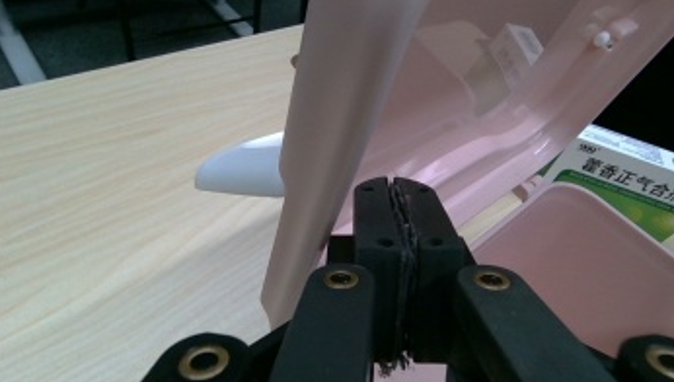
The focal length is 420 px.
Compute the depth of the point at (x=94, y=18) in camera coordinates. Give it in inches.
=> 62.5 in
how far is the point at (x=439, y=334) from the point at (x=599, y=156) in real life
Give it in inches.
=> 14.1 in
Estimate the distance from the camera to the point at (x=141, y=20). Give it in inches.
=> 65.0 in
From where the camera is, is the point at (x=599, y=156) the more distant one compared to the point at (x=439, y=334)? Yes or no?
=> yes
How far off is the point at (x=641, y=203) from whoever took this picture in inches?
=> 14.9 in
How much is the distance from the point at (x=78, y=16) to the point at (x=94, y=18) in inches?
=> 2.1 in
